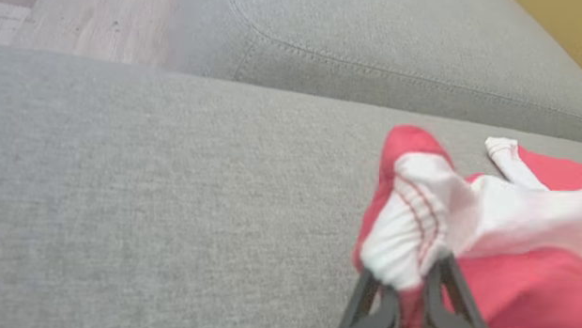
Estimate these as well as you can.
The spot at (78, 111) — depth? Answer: It's roughly 0.235 m from the lens.
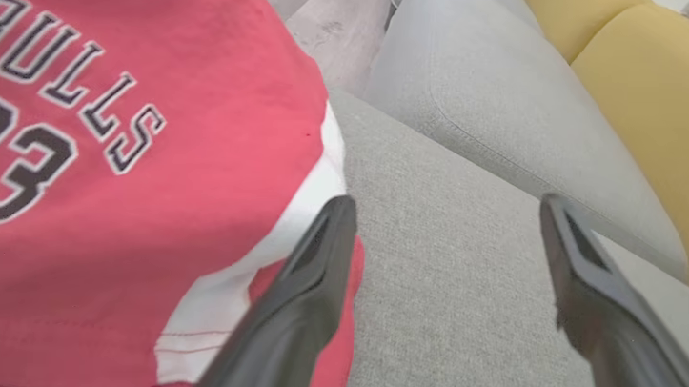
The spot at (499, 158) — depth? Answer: It's roughly 0.594 m from the lens.
